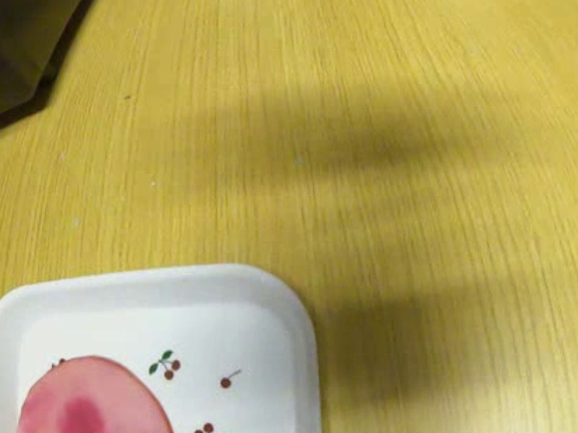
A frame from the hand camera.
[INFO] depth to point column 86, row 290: 176mm
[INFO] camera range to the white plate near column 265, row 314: 162mm
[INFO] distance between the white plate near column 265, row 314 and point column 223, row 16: 211mm
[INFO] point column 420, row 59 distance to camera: 207mm
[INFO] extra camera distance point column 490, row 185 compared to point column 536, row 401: 42mm
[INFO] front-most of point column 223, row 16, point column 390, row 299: point column 390, row 299
